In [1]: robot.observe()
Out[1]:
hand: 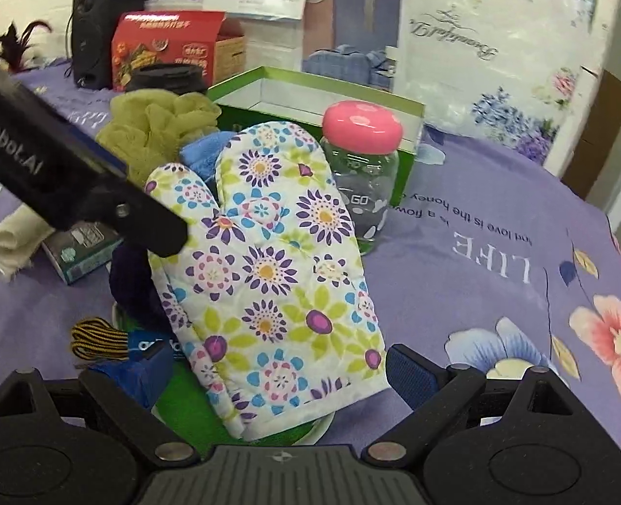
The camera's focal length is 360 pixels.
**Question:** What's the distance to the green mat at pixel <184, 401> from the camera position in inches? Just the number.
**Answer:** 6.9

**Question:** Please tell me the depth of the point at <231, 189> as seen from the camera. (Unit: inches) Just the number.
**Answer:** 8.5

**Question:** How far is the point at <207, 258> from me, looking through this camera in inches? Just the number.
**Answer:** 6.9

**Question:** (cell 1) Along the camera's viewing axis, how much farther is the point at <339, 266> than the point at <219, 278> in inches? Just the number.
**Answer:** 2.0

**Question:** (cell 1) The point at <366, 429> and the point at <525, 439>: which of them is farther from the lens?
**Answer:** point at <366, 429>

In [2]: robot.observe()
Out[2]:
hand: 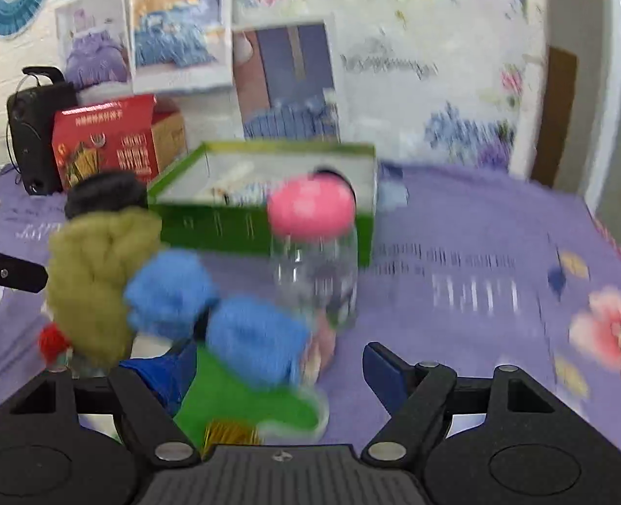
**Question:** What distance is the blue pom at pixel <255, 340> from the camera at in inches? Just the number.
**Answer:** 8.9

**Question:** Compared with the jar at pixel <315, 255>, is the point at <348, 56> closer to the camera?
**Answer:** no

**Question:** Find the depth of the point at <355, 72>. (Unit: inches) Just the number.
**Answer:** 20.8

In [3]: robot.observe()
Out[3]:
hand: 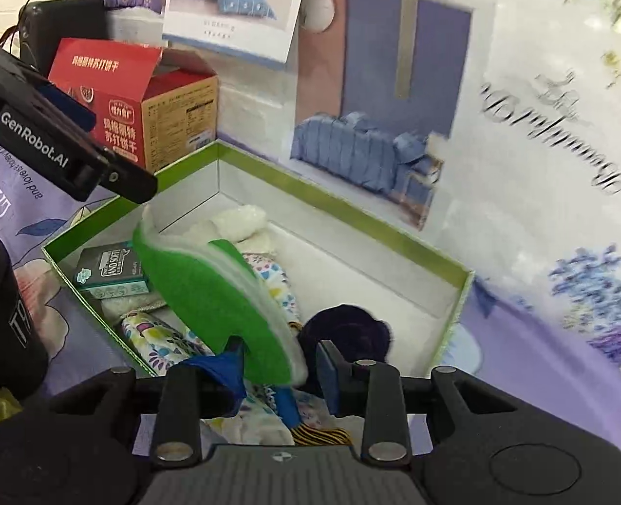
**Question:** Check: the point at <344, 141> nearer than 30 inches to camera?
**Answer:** yes

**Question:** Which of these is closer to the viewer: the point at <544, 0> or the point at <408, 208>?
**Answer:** point at <544, 0>

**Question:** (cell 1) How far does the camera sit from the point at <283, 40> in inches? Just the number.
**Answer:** 23.4

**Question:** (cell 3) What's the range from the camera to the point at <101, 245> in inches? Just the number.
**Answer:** 11.1

